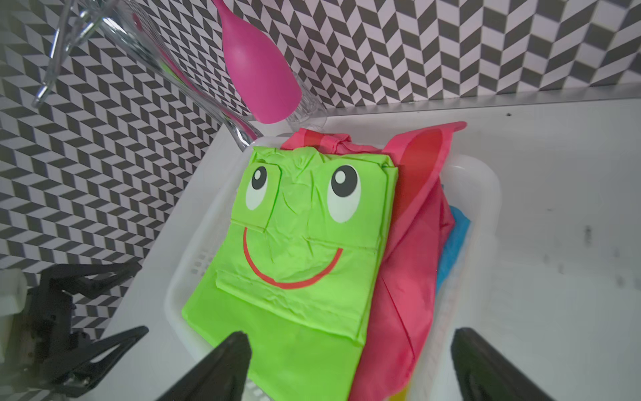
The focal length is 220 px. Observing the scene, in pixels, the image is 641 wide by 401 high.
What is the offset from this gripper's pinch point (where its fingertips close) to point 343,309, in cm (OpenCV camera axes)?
(1.0, 3.3, 10.0)

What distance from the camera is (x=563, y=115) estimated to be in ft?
0.887

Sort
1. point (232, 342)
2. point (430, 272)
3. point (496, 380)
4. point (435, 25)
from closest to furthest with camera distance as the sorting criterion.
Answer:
point (496, 380)
point (232, 342)
point (430, 272)
point (435, 25)

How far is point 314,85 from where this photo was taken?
1.403 ft

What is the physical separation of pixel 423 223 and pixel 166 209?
0.695m

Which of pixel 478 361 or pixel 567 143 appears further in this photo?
pixel 567 143

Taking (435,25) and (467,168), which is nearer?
(467,168)

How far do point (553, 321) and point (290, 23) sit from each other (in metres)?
0.462

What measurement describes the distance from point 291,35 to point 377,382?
432mm

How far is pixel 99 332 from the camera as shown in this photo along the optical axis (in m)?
0.547

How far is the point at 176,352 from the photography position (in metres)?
0.380

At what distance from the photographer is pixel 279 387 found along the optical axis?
192 mm

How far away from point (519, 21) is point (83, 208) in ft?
2.685

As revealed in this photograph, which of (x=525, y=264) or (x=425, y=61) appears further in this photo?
(x=425, y=61)

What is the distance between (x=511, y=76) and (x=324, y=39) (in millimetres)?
259

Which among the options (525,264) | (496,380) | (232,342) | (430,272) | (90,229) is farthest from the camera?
(90,229)

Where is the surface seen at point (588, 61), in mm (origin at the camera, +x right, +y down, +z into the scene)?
(285, -146, 243)

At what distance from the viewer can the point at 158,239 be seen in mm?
557

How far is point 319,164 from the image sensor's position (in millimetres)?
244

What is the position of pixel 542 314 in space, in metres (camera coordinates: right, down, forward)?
(0.202, 0.095, 0.209)

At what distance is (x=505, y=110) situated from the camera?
0.303 metres

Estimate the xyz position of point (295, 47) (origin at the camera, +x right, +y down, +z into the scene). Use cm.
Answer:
(-5.2, -24.4, 37.1)

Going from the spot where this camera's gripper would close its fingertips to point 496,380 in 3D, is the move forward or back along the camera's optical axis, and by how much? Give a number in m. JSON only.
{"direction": "back", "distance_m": 0.029}

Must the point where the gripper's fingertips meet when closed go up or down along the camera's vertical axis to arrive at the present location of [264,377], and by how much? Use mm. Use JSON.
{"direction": "down", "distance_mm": 92}

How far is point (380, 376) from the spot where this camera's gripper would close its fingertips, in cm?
12.2

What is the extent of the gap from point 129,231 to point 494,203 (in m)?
0.758

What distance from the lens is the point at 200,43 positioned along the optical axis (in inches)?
18.11
